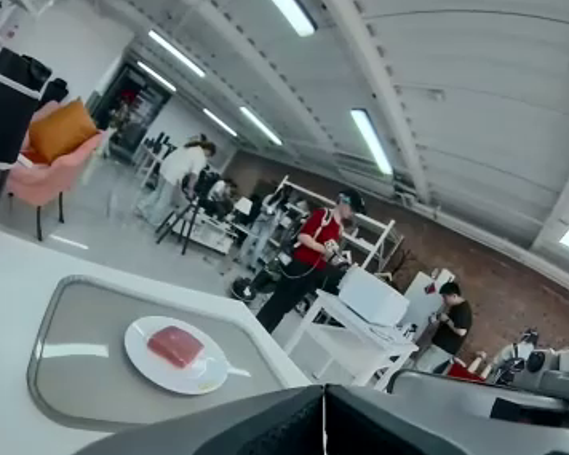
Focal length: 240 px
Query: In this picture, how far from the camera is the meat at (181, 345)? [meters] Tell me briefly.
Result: Depth: 0.33 meters.
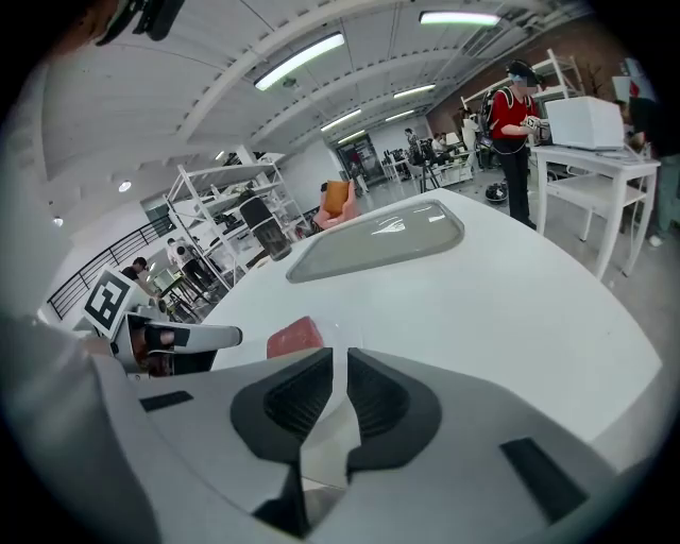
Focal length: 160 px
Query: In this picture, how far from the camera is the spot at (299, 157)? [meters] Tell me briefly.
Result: Depth: 5.09 meters.
